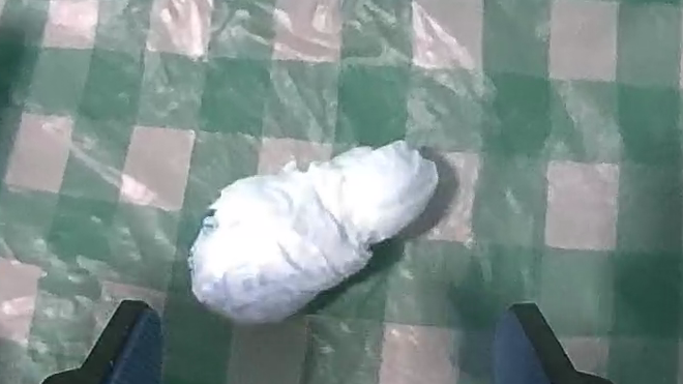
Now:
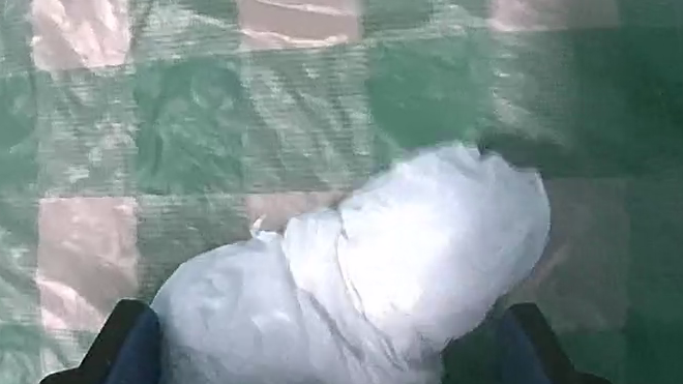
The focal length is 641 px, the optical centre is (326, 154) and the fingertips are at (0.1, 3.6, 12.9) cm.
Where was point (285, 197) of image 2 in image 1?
[282, 141]
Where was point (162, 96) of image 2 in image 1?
[222, 77]
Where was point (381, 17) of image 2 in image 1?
[352, 50]
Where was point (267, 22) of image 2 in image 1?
[290, 44]
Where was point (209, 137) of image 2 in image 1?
[245, 103]
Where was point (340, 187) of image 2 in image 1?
[315, 141]
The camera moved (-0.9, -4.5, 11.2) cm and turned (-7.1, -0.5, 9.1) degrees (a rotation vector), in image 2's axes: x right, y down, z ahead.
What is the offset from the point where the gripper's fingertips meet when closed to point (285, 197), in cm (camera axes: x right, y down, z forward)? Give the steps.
In image 1: (282, 141)
Lens distortion: small
Corrected for the turn = (282, 141) rotated by (7.1, 0.5, -9.1) degrees = (279, 68)
Parallax in y = 68 − 197 = -129 px
Pixels from centre = 68 − 154 = -86 px
Depth = (focal length × move down − pixels from centre × move ahead) / parallax = (641 × (-4.5) − (-86) × 11.2) / (-129) = (-2884.5 − (-963.2)) / (-129) = -1921.3 / (-129) = 14.9 cm
Right of the camera = (x − centre x) × depth / focal length = (285 − 326) × 14.9 / 641 = -1.0 cm
Down from the camera = (y − centre y) × depth / focal length = (197 − 154) × 14.9 / 641 = 1.0 cm
Offset = (right, down, depth) − fingertips = (-1.0, 1.0, 14.9) − (0.1, 3.6, 12.9) = (-1.1, -2.6, 2.0) cm
If I closed now, would that point be between the fingertips? no
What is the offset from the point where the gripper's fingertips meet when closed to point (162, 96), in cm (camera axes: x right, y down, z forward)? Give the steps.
In image 1: (222, 77)
Lens distortion: small
Corrected for the turn = (222, 77) rotated by (7.1, 0.5, -9.1) degrees = (208, 13)
Parallax in y = 13 − 96 = -83 px
Pixels from centre = 13 − 154 = -141 px
Depth = (focal length × move down − pixels from centre × move ahead) / parallax = (641 × (-4.5) − (-141) × 11.2) / (-83) = (-2884.5 − (-1579.2)) / (-83) = -1305.3 / (-83) = 15.7 cm
Right of the camera = (x − centre x) × depth / focal length = (162 − 326) × 15.7 / 641 = -4.0 cm
Down from the camera = (y − centre y) × depth / focal length = (96 − 154) × 15.7 / 641 = -1.4 cm
Offset = (right, down, depth) − fingertips = (-4.0, -1.4, 15.7) − (0.1, 3.6, 12.9) = (-4.1, -5.0, 2.8) cm
If I closed now, would that point be between the fingertips? no
